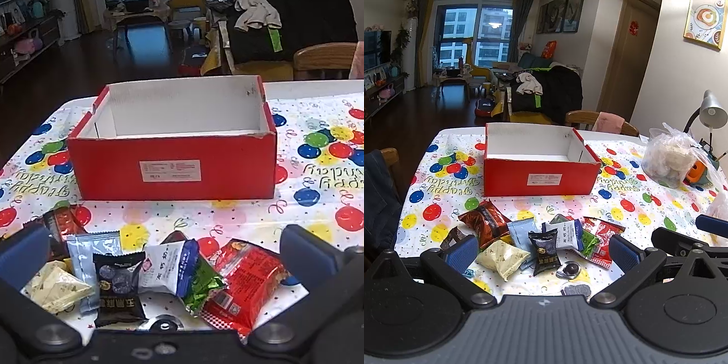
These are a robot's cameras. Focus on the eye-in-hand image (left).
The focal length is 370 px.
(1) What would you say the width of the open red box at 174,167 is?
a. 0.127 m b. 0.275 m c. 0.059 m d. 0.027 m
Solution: b
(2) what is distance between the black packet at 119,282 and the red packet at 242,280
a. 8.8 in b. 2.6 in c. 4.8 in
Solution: c
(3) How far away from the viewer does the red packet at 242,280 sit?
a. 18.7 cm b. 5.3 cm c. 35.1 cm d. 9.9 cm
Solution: c
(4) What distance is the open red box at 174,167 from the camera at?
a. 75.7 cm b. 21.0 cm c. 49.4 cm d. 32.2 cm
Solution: c
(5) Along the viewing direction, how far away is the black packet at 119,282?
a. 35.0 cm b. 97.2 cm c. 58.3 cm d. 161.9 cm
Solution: a
